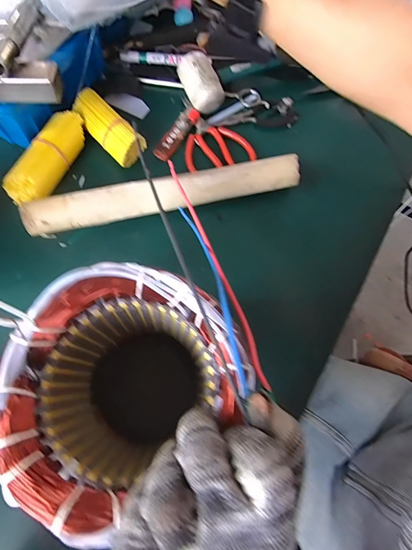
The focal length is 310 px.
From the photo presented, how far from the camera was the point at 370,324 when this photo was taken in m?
1.123

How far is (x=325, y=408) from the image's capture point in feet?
1.621

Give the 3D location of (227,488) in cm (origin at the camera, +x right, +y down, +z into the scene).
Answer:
(0.9, 9.1, 13.8)

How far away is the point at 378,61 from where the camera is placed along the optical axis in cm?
23.8

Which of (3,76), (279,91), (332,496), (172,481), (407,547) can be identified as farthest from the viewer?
(279,91)

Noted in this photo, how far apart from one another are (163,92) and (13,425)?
1.509ft

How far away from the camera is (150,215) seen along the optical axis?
0.378m

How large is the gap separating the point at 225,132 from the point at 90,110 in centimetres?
18.4

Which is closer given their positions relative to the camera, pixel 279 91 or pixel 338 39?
pixel 338 39

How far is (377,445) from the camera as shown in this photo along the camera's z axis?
0.451 metres

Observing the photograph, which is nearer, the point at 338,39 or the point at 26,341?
the point at 26,341

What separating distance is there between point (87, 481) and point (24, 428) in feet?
0.155

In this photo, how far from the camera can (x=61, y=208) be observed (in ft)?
1.166

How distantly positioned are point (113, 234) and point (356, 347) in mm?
999

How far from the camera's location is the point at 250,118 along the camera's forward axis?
452 millimetres

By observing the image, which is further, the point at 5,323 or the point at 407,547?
the point at 407,547

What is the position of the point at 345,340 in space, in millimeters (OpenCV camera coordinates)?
(484, 225, 1115)

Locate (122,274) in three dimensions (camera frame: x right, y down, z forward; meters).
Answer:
(-0.050, -0.001, 0.189)

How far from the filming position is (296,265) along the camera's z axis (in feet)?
1.419

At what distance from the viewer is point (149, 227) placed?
15.07 inches

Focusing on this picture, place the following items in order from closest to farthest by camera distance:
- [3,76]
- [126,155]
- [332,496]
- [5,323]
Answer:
[5,323], [3,76], [126,155], [332,496]

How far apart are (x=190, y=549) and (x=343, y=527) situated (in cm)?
39.3

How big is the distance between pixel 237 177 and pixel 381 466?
39.8cm
